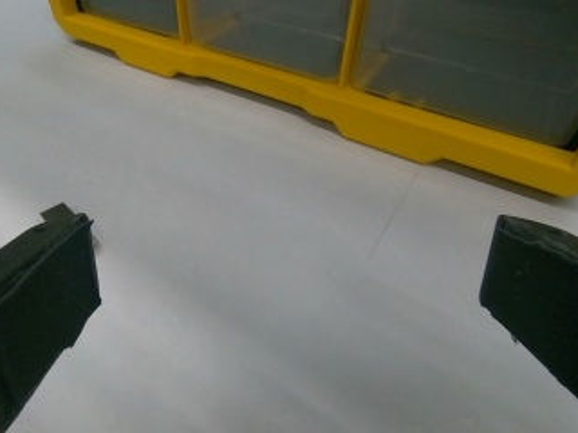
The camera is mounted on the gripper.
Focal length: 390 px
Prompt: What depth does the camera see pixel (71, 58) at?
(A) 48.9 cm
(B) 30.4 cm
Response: B

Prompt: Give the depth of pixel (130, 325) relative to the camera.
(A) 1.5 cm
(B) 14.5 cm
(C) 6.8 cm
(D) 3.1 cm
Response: B

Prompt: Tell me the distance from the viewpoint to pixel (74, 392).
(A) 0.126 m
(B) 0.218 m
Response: A

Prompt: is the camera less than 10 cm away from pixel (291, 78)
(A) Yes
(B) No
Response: B

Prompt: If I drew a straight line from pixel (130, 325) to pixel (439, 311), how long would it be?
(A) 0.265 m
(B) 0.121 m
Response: B

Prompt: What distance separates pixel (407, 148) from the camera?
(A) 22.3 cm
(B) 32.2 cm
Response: A

